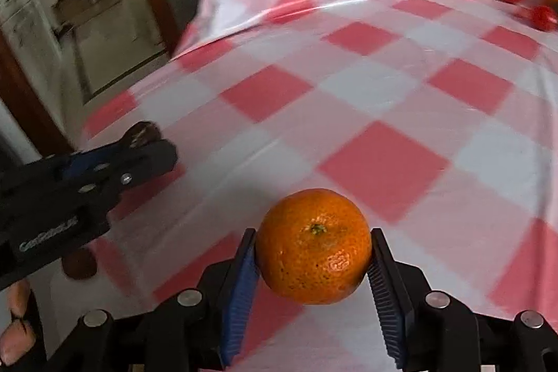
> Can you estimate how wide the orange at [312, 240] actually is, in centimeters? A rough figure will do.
Approximately 4 centimeters
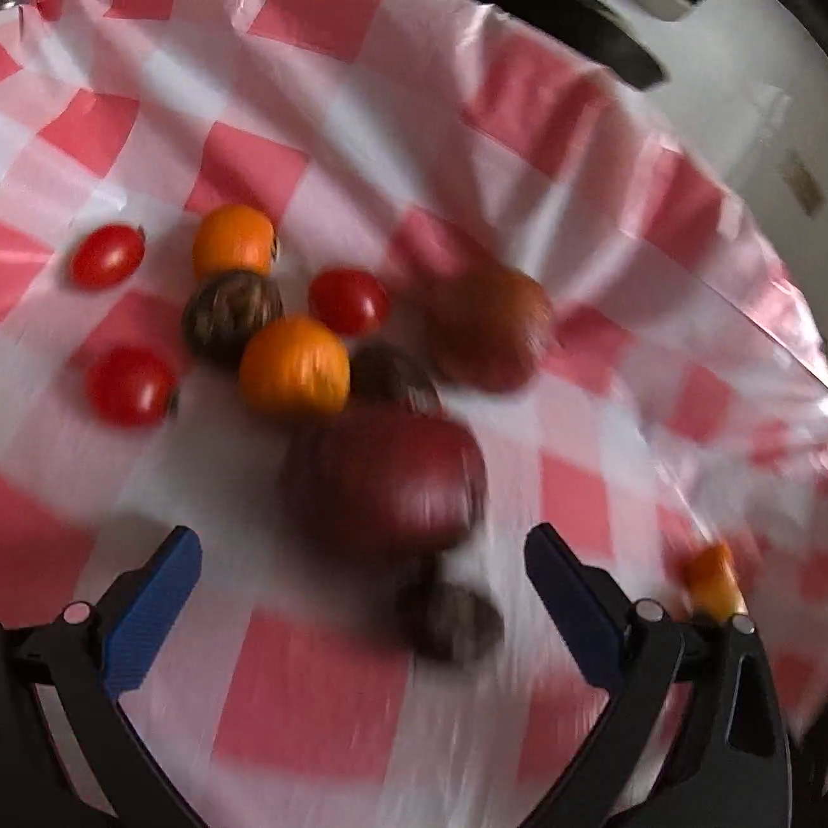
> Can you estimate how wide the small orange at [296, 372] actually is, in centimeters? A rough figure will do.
Approximately 4 centimeters
